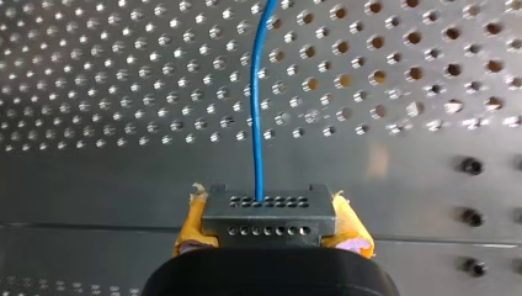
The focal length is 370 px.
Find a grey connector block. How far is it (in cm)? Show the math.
Pixel: (287, 221)
Endpoints: (203, 216), (335, 216)
Size in pixels = 335 - 203 = 132 px
Actual size: about 3.8 cm
Depth = focal length * actual size / size in pixels = 370 * 3.8 / 132 = 10.7 cm
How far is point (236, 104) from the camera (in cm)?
25.0
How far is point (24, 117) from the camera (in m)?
0.313
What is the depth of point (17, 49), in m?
0.304
